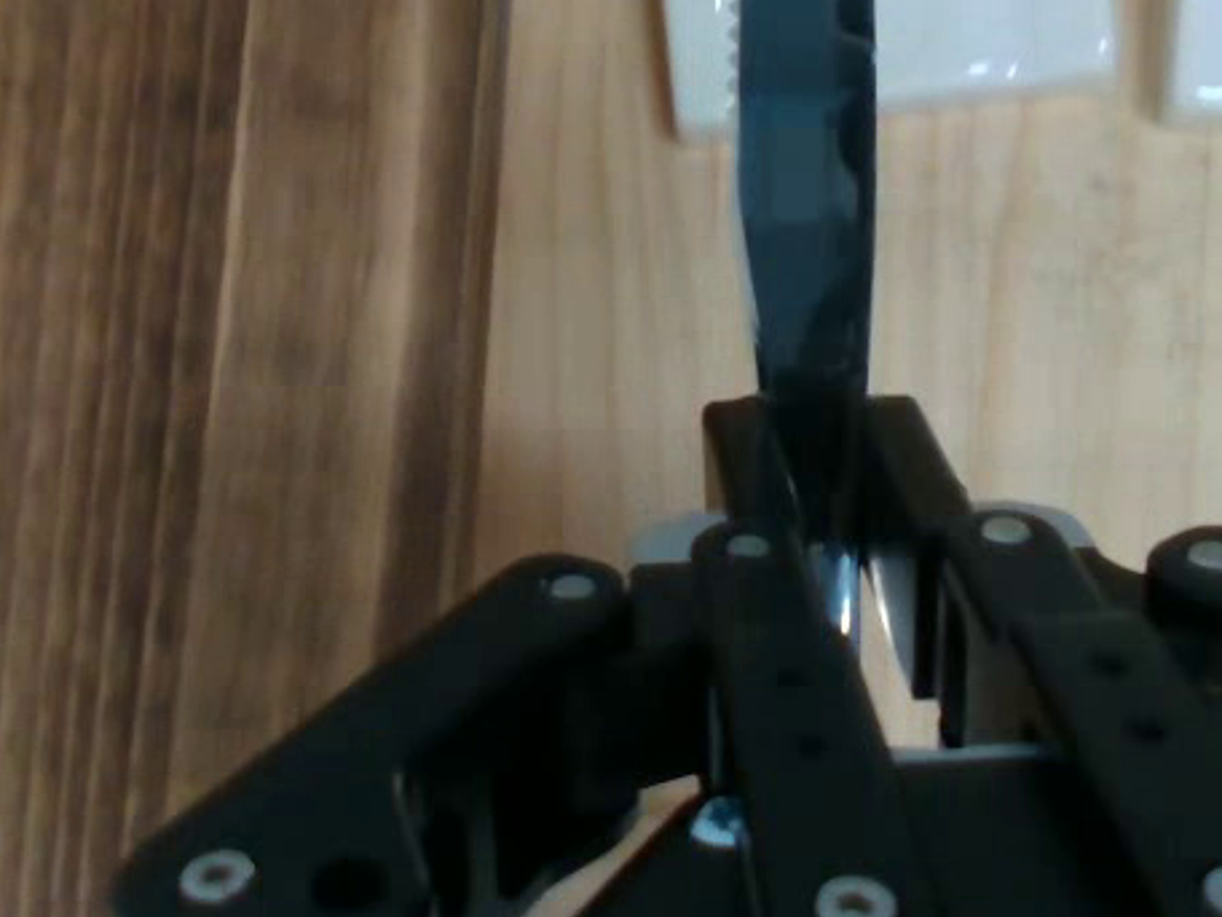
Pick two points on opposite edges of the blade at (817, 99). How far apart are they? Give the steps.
Actual span ≈ 1.4 cm
Endpoints: (741, 98), (875, 101)
Apparent span = sqrt((875 - 741)^2 + (101 - 98)^2) = 134 px
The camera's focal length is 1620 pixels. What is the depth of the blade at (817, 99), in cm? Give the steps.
Distance = focal length * actual span / apparent span = 1620 * 1.4 / 134 = 16.9 cm
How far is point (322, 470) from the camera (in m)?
0.301
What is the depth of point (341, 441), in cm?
30.1
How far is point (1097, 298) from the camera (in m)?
0.388
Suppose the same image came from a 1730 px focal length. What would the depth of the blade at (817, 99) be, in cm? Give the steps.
Distance = focal length * actual span / apparent span = 1730 * 1.4 / 134 = 18.1 cm
